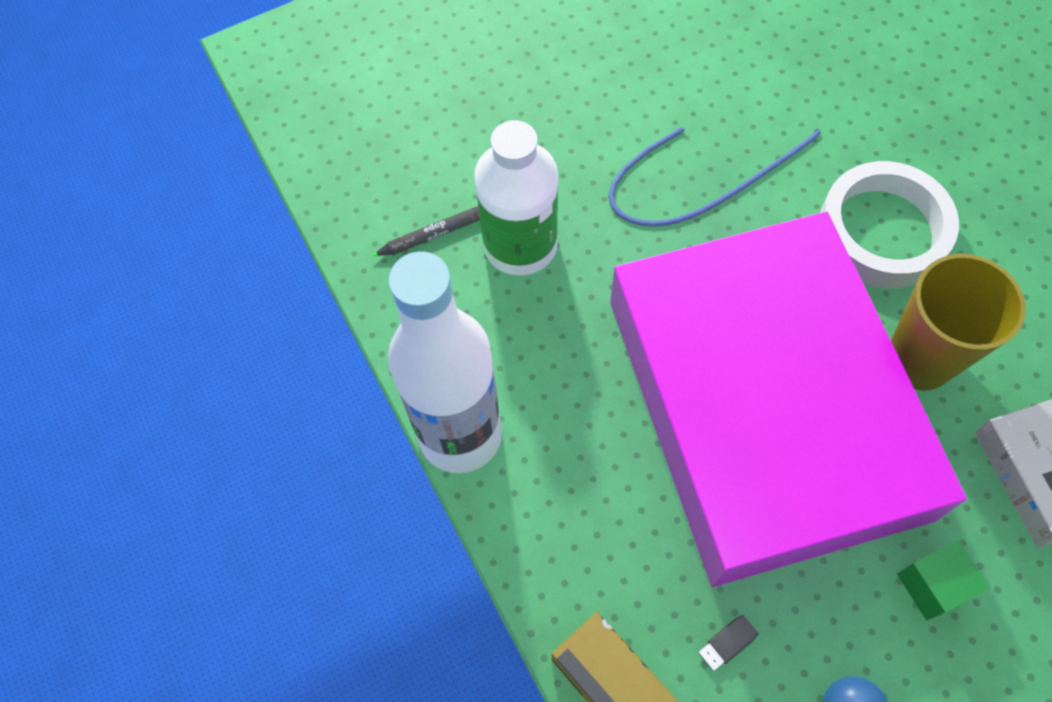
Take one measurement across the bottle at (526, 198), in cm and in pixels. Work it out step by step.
Physical size ≈ 5.6 cm
Edge pixels: (477, 198), (557, 198)
Apparent size = 557 - 477 = 80 px
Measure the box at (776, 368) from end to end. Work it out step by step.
Physical size ≈ 22.4 cm
Edge pixels: (730, 237), (841, 549)
Apparent size = sqrt((841 - 730)^2 + (549 - 237)^2) = 331 px
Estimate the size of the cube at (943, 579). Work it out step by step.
Physical size ≈ 4.4 cm
Edge pixels: (911, 597), (974, 563)
Apparent size = sqrt((974 - 911)^2 + (597 - 563)^2) = 72 px
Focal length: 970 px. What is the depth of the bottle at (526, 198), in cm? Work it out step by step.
Depth = focal length * physical size / apparent size = 970 * 5.6 / 80 = 67.9 cm
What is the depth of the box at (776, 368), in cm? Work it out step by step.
Depth = focal length * physical size / apparent size = 970 * 22.4 / 331 = 65.6 cm
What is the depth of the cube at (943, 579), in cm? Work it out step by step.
Depth = focal length * physical size / apparent size = 970 * 4.4 / 72 = 59.3 cm
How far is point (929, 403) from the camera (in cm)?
69.6
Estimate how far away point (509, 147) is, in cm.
63.6
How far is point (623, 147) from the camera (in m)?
0.79
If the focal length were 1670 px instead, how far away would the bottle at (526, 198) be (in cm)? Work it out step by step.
Depth = focal length * physical size / apparent size = 1670 * 5.6 / 80 = 116.9 cm
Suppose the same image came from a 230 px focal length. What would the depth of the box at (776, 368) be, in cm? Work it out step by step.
Depth = focal length * physical size / apparent size = 230 * 22.4 / 331 = 15.6 cm
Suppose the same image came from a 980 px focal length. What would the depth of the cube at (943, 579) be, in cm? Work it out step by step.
Depth = focal length * physical size / apparent size = 980 * 4.4 / 72 = 59.9 cm
